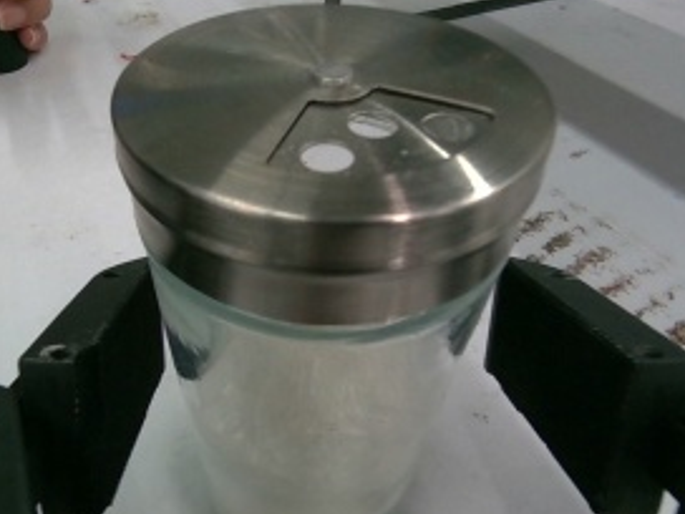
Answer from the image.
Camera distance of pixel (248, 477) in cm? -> 8.8
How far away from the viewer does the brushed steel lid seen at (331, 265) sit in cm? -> 4.9
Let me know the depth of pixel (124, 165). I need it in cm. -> 5.2
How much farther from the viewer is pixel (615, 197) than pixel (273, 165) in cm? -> 17.2
